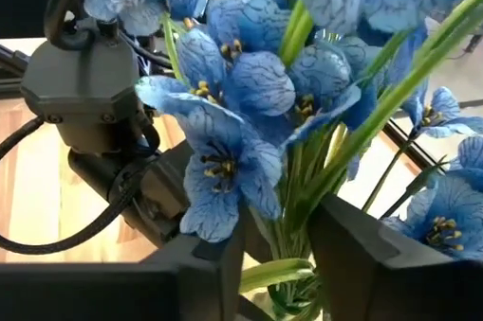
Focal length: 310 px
(1) To point my fingers straight at the blue flowers at <235, 103>, up or down in my image?
Solution: Up.
(2) The blue flowers at <235, 103>, left or right of the fingertips, and how much?
Solution: 15 millimetres to the left.
